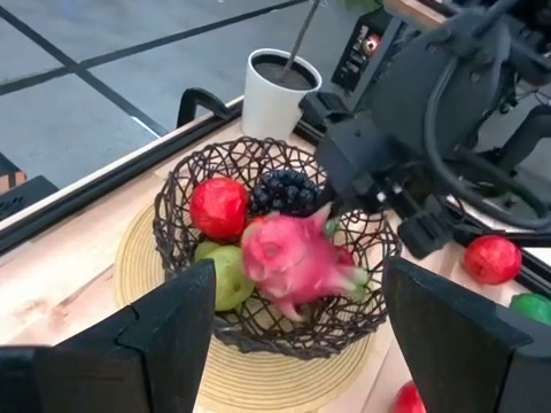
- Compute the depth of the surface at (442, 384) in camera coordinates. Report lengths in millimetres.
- 76 mm
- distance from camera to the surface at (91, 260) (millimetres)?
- 463 mm
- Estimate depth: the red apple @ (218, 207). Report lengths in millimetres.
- 461 mm
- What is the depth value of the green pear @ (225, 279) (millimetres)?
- 417 mm
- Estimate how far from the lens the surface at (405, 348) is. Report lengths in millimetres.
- 92 mm
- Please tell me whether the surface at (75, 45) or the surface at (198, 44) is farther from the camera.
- The surface at (198, 44)
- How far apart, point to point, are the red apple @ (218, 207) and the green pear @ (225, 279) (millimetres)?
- 93 mm
